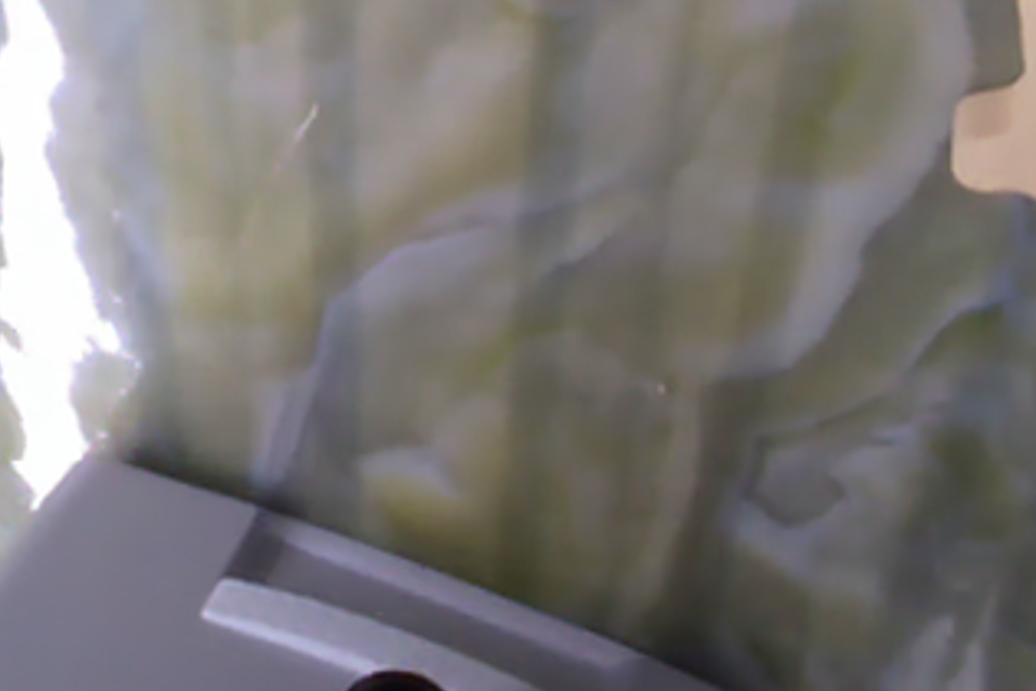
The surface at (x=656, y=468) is 0.0 centimeters above the table.
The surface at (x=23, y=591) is 6.2 centimeters above the table.
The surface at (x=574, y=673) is 1.6 centimeters above the table.
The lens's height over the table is 22.2 centimeters.
